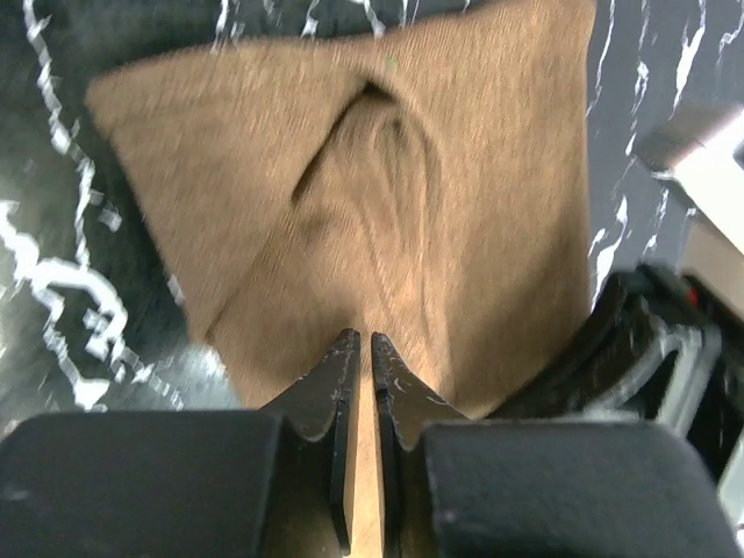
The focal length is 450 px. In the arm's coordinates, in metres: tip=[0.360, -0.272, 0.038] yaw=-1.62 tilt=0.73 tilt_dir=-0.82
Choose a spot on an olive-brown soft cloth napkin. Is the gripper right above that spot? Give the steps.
Olive-brown soft cloth napkin: at (388, 185)
Spot straight below the gripper: (361, 337)
Offset right in the image: about 0.012 m
Offset up in the image: about 0.050 m
Image right, in the arm's axes = (cos(yaw), sin(yaw)) = (cos(-1.62), sin(-1.62)) = (-0.049, -0.999)
Image up, in the arm's axes = (-sin(yaw), cos(yaw)) = (0.999, -0.049)
Move = offset right * image right + offset up * image up = 0.012 * (-0.049, -0.999) + 0.050 * (0.999, -0.049) = (0.049, -0.014) m
Goal = tip + move = (0.360, -0.272) + (0.049, -0.014) = (0.409, -0.286) m
Distance to move = sqrt(0.049^2 + (-0.014)^2) = 0.051 m
Lined up (within 0.02 m)? 0.051 >= 0.02, so no
